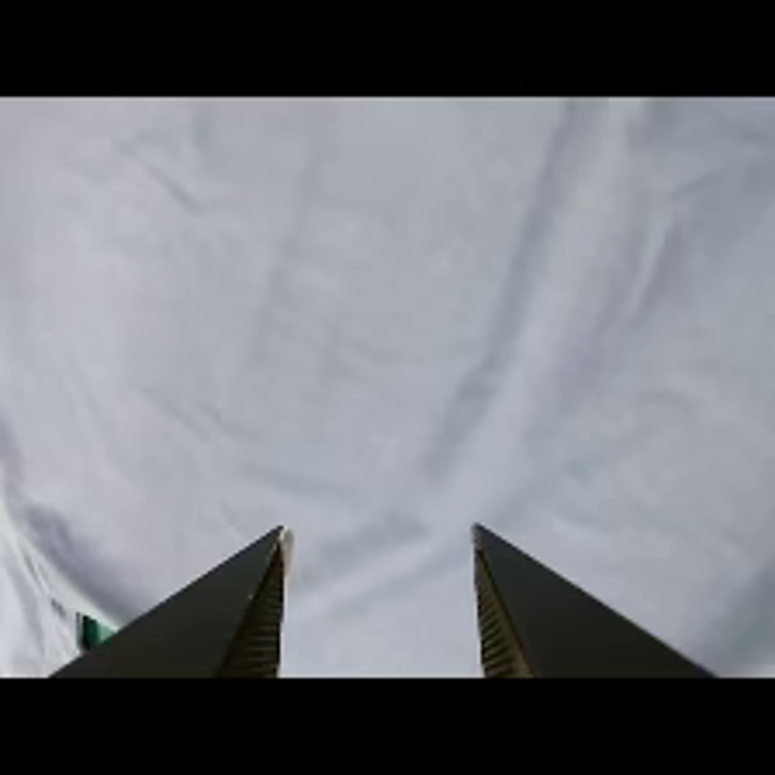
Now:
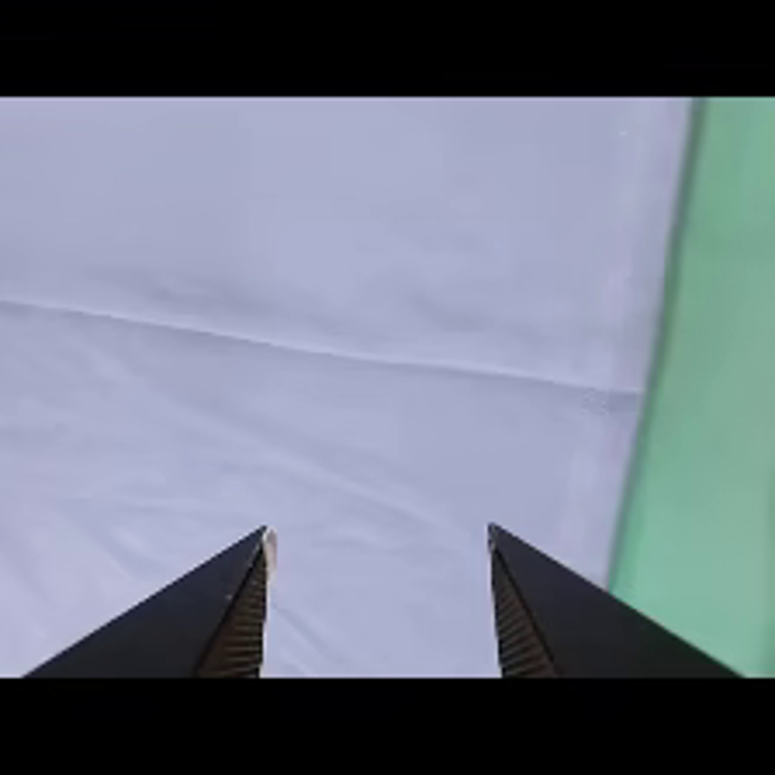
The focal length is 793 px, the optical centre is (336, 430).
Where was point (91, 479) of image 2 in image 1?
[395, 548]
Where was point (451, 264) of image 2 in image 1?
out of view
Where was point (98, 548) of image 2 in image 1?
[389, 617]
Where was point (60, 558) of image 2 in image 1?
[349, 616]
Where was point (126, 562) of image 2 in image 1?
[414, 638]
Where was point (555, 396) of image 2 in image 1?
out of view
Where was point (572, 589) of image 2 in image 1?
on the gripper
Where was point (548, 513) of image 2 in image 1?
out of view
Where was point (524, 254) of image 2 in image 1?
out of view
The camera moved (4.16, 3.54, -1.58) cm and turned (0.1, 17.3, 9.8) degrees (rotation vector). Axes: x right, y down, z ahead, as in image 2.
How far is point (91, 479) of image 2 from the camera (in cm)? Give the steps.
Match in image 1: (395, 548)
Lens distortion: small
Without the rotation = (395, 548) rotated by (-0.1, -17.3, -9.8) degrees = (174, 561)
Disparity in x = 174 - 91 = 83 px
Pixels from centre = 174 - 336 = -162 px
Depth = (focal length * move right - pixels from centre * move ahead) / disparity = (793 * 4.16 - (-162) * (-1.58)) / 83 = (3298.88 - 255.96) / 83 = 3042.92 / 83 = 36.7 cm
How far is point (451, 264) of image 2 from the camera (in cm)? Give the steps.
Match in image 1: out of view, so can't triangulate
Estimated depth: about 31.1 cm
